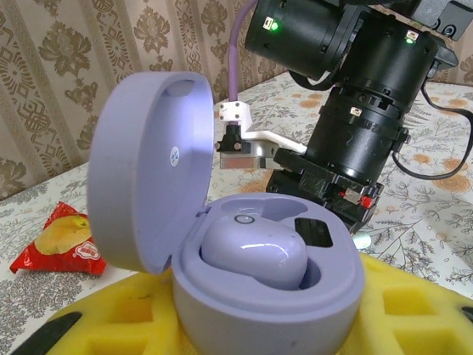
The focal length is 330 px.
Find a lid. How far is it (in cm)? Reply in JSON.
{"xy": [162, 204], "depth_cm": 7.6}
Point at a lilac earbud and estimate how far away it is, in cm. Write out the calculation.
Pixel: (247, 245)
Endpoints: (207, 230), (307, 266)
Size in the image = √((307 - 207)² + (266 - 230)²) = 106 px
Real size ≈ 2.0 cm
Depth = focal length · real size / size in the image = 330 · 2.0 / 106 = 6.2 cm
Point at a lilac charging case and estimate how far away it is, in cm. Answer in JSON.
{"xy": [153, 143], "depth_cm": 7.2}
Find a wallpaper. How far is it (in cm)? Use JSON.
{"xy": [85, 17], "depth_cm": 46.5}
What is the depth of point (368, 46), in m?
0.22
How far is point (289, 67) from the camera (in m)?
0.23
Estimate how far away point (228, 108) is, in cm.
25.6
